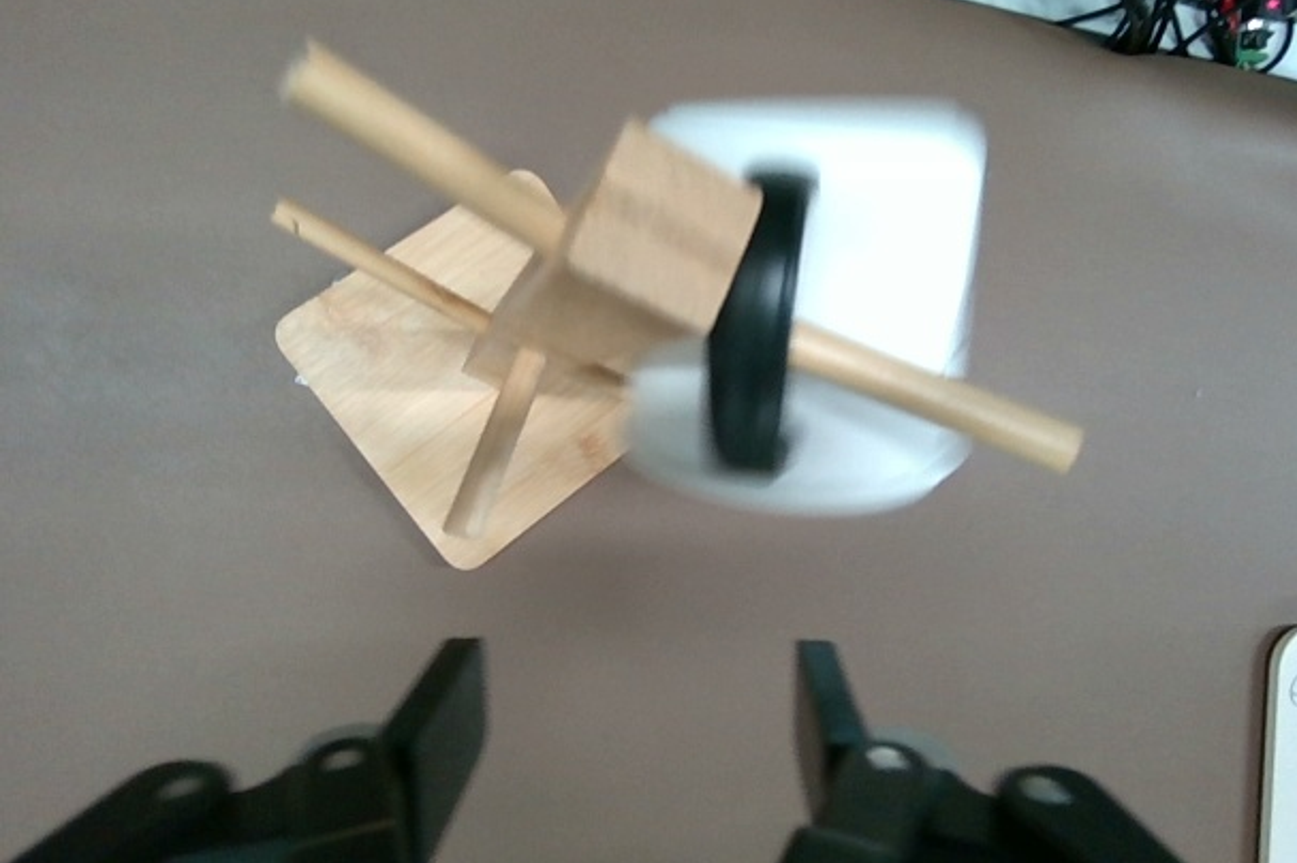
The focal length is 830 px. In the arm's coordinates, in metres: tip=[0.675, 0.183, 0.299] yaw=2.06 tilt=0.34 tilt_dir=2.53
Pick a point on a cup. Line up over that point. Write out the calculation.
Cup: at (864, 255)
Spot straight below the gripper: (510, 545)
Offset right in the picture ≈ 0.044 m
Offset up in the picture ≈ 0.089 m
Picture right, in the arm's axes = (cos(yaw), sin(yaw)) = (cos(2.06), sin(2.06)) = (-0.470, 0.883)
Picture up, in the arm's axes = (-sin(yaw), cos(yaw)) = (-0.883, -0.470)
Move = offset right × picture right + offset up × picture up = 0.044 × (-0.470, 0.883) + 0.089 × (-0.883, -0.470) = (-0.099, -0.003) m
New position = tip + move = (0.675, 0.183) + (-0.099, -0.003) = (0.576, 0.180) m
Length of the move = √((-0.099)² + (-0.003)²) = 0.099 m
Lined up already (within 0.02 m)? 0.099 ≥ 0.02, so no
